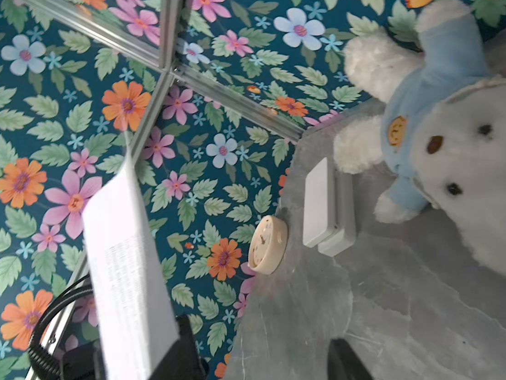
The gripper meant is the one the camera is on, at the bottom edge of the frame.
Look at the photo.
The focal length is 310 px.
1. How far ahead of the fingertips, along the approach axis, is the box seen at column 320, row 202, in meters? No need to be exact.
Roughly 0.37 m.
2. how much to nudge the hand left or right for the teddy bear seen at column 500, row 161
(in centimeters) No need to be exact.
17 cm to the right to line up with the teddy bear seen at column 500, row 161.
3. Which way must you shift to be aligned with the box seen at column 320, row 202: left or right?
Right!
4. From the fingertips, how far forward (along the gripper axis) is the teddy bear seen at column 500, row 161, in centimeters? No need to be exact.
It's 14 cm.
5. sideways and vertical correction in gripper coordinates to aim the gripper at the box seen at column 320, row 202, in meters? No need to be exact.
To line the gripper up with the box seen at column 320, row 202 in its own frame, it should move 0.11 m to the right and 0.16 m down.
